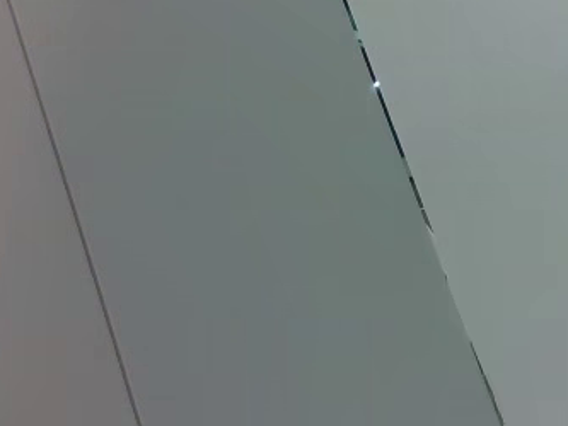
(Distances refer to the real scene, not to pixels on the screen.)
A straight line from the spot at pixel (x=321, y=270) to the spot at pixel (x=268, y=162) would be 4 inches long.
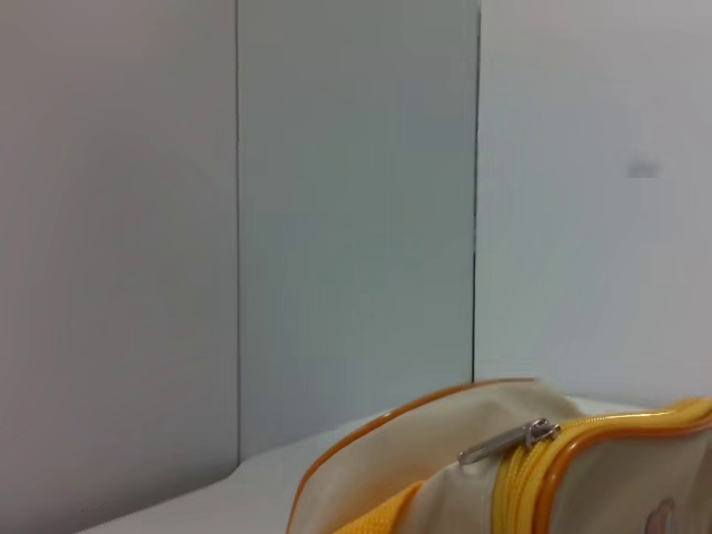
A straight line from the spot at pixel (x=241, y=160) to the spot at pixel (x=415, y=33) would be 11 inches long.
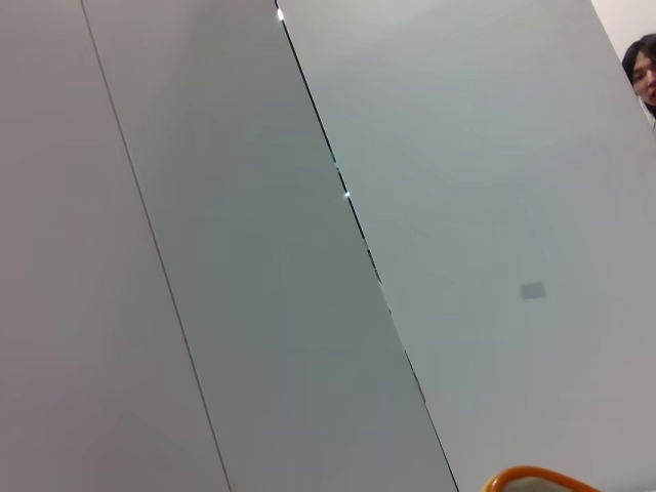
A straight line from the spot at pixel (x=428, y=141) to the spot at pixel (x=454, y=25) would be 6 inches long.
